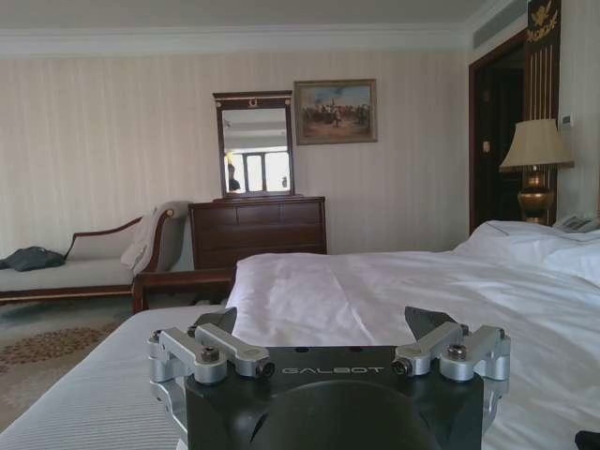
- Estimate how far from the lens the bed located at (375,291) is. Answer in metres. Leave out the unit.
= 1.10
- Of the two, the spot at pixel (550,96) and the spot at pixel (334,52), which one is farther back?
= spot at pixel (334,52)
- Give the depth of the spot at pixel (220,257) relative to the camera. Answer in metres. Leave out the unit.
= 3.18
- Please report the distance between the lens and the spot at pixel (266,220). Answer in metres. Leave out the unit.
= 3.19
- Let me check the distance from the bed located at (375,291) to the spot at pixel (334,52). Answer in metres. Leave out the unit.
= 3.11
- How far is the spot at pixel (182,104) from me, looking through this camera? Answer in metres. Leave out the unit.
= 3.48
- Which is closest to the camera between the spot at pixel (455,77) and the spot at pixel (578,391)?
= spot at pixel (578,391)
